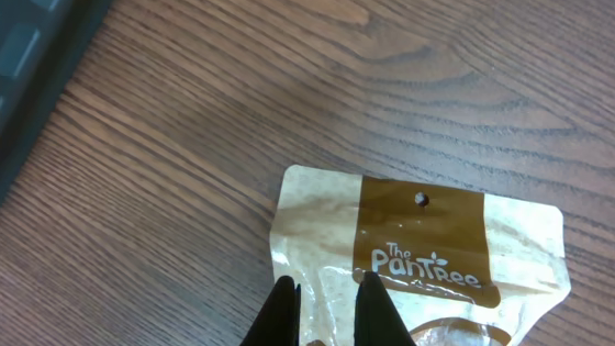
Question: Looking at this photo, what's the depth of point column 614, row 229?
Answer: 19.2 cm

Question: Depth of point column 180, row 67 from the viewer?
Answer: 21.5 cm

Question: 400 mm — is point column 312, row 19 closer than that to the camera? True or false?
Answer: true

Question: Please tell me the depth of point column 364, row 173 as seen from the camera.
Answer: 20.5 cm

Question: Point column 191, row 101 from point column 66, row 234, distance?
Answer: 11.2 cm

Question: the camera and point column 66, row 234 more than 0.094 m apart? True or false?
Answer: true

